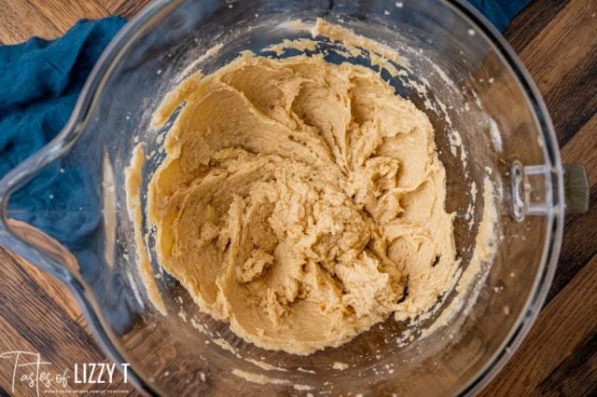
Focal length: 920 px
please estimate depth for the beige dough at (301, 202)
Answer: Around 517 millimetres.
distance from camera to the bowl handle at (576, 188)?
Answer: 455 millimetres, roughly.
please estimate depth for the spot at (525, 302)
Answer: The depth is 466 millimetres.
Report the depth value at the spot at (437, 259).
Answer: About 521 millimetres.
